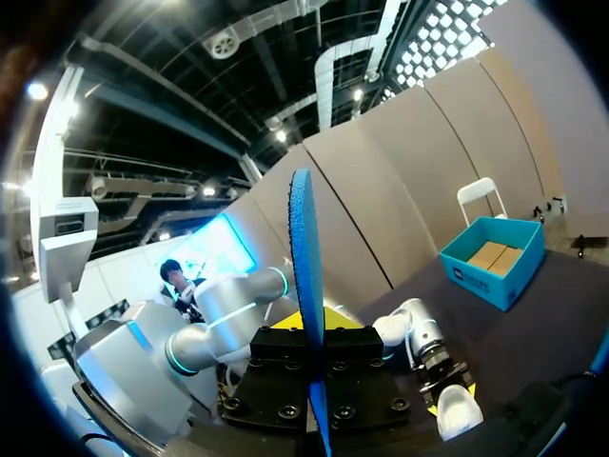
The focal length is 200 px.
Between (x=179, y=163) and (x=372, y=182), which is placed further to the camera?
(x=179, y=163)

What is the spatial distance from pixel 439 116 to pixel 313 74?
13.358 ft

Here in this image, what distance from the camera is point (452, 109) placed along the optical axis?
1350 millimetres

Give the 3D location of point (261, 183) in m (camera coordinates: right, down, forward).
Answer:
(-0.571, -0.512, 1.918)

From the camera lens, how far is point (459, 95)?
4.047ft

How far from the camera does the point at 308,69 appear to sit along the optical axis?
375.7 centimetres

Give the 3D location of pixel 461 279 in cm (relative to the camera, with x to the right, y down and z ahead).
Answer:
(54.8, 17.2, 60.6)

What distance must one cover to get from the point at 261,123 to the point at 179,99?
9.034 ft

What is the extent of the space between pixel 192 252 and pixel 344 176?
1.70 metres

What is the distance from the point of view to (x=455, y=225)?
171.4 cm

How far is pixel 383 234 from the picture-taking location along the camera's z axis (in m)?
1.76

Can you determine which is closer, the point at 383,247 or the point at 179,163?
the point at 383,247

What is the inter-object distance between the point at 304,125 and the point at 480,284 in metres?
6.38

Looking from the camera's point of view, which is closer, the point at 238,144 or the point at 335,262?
the point at 335,262

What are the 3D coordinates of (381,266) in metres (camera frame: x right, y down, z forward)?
(0.575, 0.291, 1.749)

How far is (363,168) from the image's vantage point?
1719mm

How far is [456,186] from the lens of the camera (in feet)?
5.27

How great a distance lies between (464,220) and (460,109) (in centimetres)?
113.8

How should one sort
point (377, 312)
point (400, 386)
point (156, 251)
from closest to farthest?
point (400, 386) → point (377, 312) → point (156, 251)

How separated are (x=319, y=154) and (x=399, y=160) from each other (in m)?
0.78

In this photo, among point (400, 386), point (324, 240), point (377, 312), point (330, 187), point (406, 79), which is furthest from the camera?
point (406, 79)

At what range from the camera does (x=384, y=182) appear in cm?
176.2

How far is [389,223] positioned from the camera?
1.77 m
